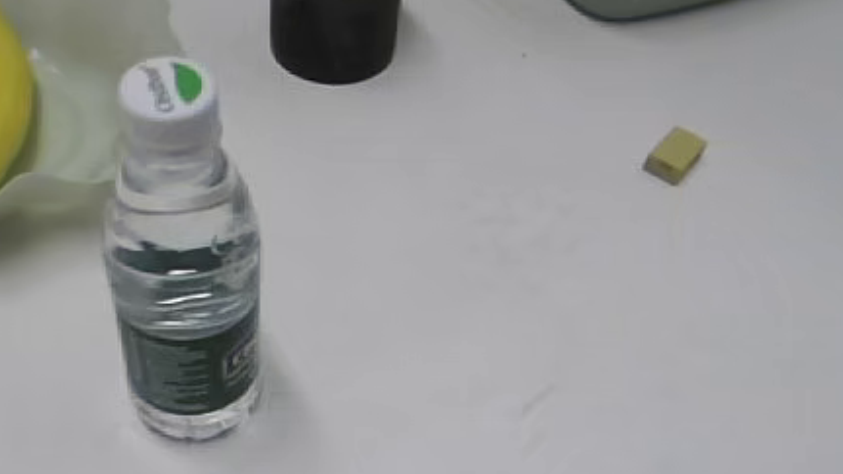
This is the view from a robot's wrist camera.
the on-screen vertical direction for getting the yellow eraser to the bottle is down
If the yellow eraser were picked up and set down at the bottle, it would have traveled across the image to the left.
Compared with the yellow eraser, the bottle is, in distance from the camera, closer.
